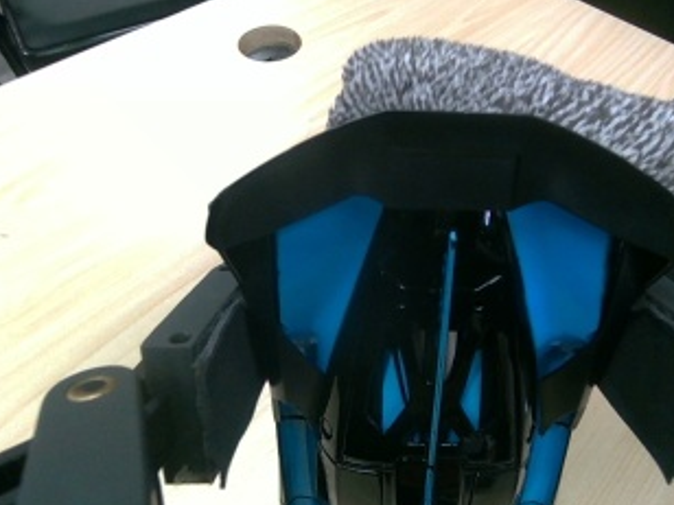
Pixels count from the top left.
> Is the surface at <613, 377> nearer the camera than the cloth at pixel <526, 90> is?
Yes.
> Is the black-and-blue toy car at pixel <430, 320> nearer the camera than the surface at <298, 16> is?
Yes.
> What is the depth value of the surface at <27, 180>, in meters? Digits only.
0.300
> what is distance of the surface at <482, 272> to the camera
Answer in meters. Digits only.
0.079
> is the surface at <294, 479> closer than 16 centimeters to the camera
Yes.
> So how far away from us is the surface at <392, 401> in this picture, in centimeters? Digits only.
8.1
